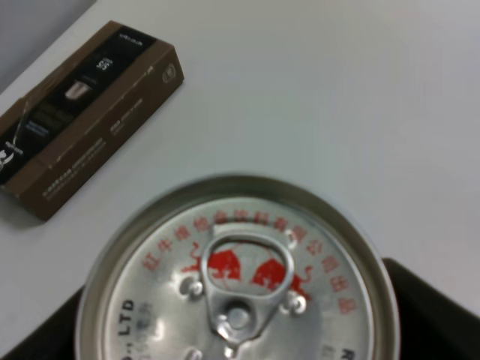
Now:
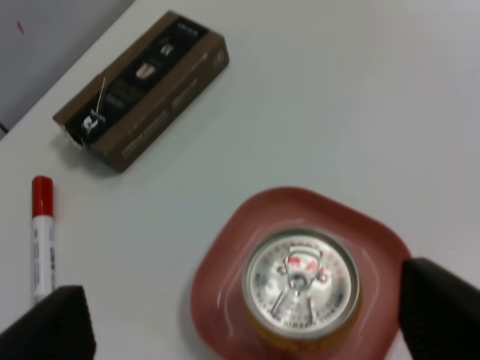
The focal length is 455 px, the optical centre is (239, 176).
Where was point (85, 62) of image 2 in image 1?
[15, 87]
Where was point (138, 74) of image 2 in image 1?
[68, 95]
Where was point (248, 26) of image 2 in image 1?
[201, 39]
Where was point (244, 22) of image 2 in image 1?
[196, 36]
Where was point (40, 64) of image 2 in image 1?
out of view
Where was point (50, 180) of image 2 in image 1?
out of view
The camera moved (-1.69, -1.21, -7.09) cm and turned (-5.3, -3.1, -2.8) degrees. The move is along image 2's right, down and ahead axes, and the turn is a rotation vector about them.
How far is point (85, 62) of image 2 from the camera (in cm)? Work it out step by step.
Match in image 1: (15, 87)
Lens distortion: small
Corrected for the turn = (15, 87) rotated by (5.3, 3.1, 2.8) degrees = (46, 35)
Parallax in x = 46 - 85 = -39 px
Pixels from centre = 46 - 239 = -193 px
Depth = (focal length * move right - pixels from centre * move ahead) / parallax = (455 * (-1.69) - (-193) * (-7.09)) / (-39) = (-768.95 - 1368.37) / (-39) = -2137.32 / (-39) = 54.8 cm
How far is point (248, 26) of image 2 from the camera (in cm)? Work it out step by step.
Match in image 1: (201, 39)
Lens distortion: small
Corrected for the turn = (201, 39) rotated by (5.3, 3.1, 2.8) degrees = (233, -9)
Parallax in y = -9 - 26 = -35 px
Pixels from centre = -9 - 176 = -185 px
Depth = (focal length * move down - pixels from centre * move ahead) / parallax = (455 * (-1.21) - (-185) * (-7.09)) / (-35) = (-550.55 - 1311.65) / (-35) = -1862.2 / (-35) = 53.2 cm
